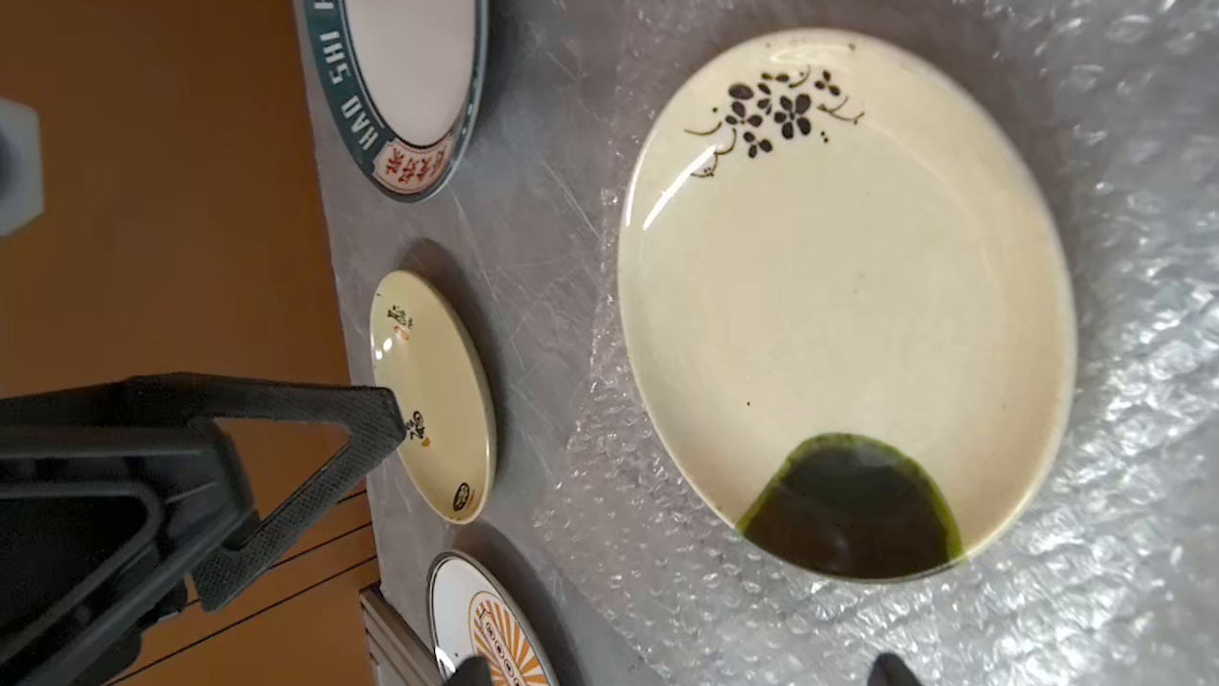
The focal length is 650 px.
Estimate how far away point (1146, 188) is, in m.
0.146
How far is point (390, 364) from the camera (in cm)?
45.5
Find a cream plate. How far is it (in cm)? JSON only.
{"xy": [426, 363], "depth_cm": 43.6}
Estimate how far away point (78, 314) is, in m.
0.468
